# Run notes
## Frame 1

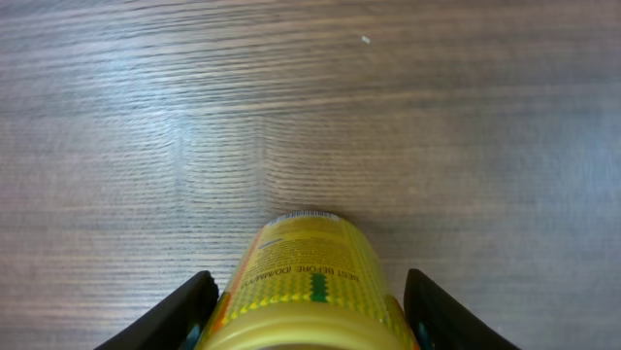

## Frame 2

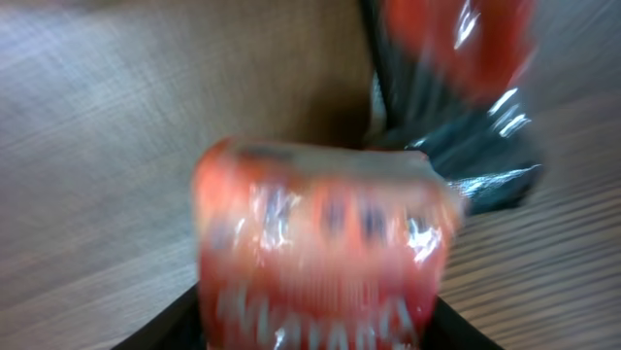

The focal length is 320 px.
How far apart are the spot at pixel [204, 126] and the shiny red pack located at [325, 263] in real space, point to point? about 7.2 cm
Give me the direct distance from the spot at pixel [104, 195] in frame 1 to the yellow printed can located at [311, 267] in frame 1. about 11.2 cm
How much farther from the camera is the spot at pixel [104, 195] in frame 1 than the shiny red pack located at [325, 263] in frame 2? 7.7 cm
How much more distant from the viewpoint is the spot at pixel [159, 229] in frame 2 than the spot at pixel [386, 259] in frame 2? about 6.4 cm
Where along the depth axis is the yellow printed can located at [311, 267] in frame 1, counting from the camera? about 8.0 cm
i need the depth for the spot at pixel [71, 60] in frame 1 about 13.1 cm
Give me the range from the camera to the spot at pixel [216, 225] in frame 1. about 14.0 cm
